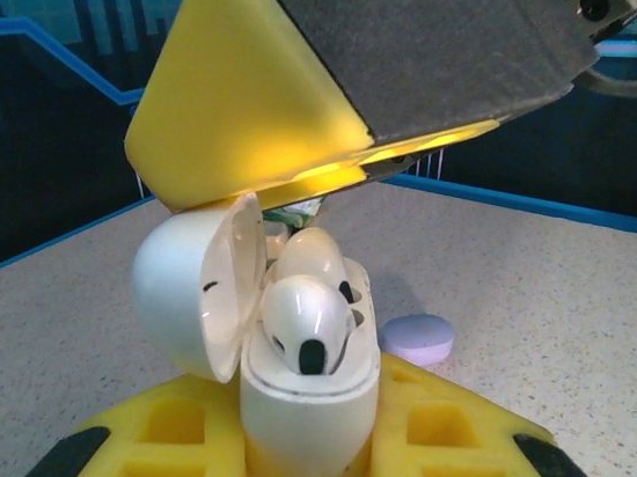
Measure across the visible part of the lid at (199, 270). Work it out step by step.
Actual size ≈ 2.3 cm
Edge pixels: (170, 358), (221, 208)
Apparent size = √((221 - 170)² + (358 - 208)²) = 158 px
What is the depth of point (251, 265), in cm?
7.5
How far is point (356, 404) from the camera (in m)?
0.057
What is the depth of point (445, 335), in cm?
36.3
